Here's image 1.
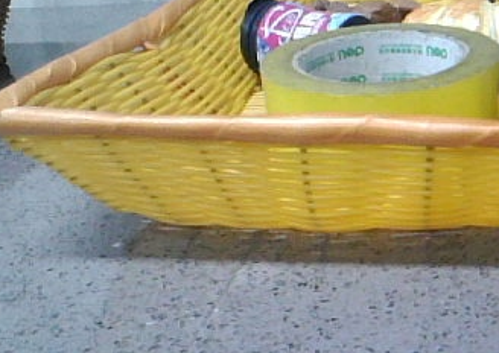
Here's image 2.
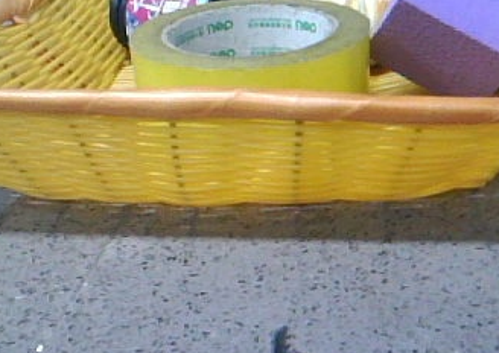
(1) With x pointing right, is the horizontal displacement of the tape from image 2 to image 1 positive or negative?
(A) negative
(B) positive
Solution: B
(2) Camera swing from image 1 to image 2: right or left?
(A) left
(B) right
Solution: B
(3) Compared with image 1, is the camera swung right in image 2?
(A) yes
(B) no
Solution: A
